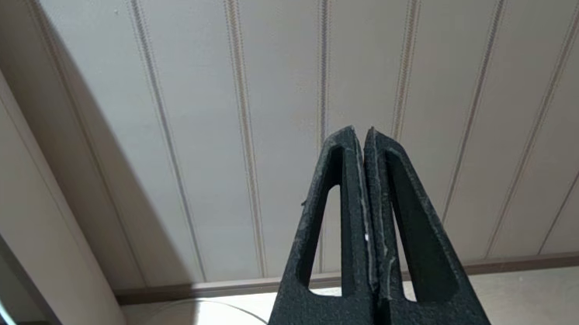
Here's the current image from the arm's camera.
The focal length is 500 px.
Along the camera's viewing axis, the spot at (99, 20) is 63.8 centimetres out.
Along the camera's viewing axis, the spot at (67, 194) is 85.6 centimetres out.
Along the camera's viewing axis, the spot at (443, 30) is 63.7 centimetres out.
